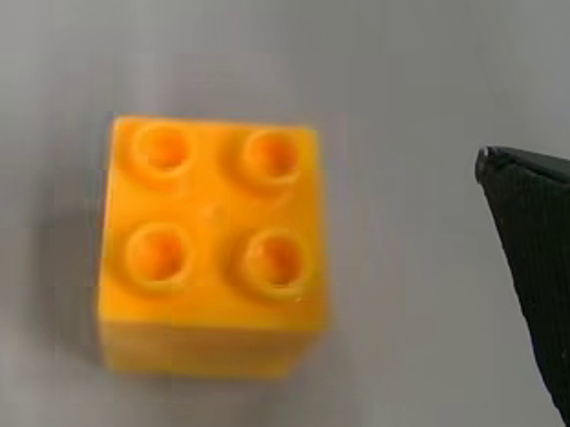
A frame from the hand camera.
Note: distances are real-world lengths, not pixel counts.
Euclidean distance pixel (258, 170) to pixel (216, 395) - 0.044 meters
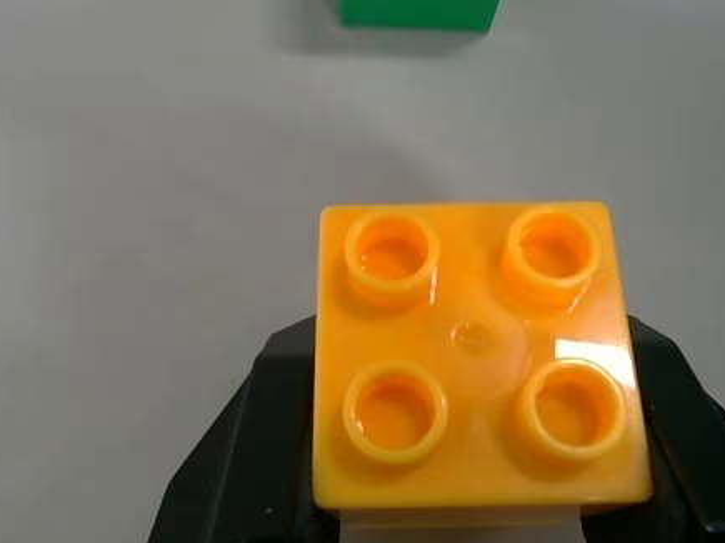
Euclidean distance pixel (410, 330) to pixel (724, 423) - 0.034 meters
